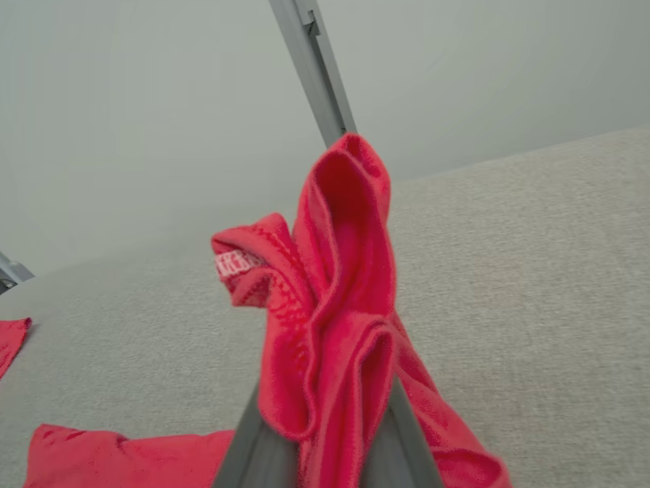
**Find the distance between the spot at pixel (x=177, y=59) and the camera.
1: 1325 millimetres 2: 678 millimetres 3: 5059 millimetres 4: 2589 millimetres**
2: 678 millimetres

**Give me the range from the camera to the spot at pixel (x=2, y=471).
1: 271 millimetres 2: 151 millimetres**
1: 271 millimetres

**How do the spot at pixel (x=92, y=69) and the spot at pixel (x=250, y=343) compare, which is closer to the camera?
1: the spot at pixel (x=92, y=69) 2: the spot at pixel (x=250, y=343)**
2: the spot at pixel (x=250, y=343)

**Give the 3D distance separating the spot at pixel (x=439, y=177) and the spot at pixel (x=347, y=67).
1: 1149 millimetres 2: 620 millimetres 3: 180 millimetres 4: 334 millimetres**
4: 334 millimetres

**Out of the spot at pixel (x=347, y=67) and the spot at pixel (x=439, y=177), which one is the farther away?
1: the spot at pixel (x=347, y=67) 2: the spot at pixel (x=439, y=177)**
1: the spot at pixel (x=347, y=67)

